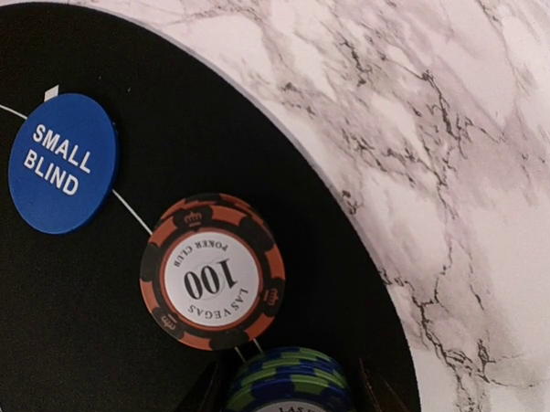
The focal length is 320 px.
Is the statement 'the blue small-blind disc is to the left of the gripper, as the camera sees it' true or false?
true
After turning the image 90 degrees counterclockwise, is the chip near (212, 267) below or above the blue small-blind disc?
above
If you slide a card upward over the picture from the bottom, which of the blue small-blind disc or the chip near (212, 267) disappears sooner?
the chip
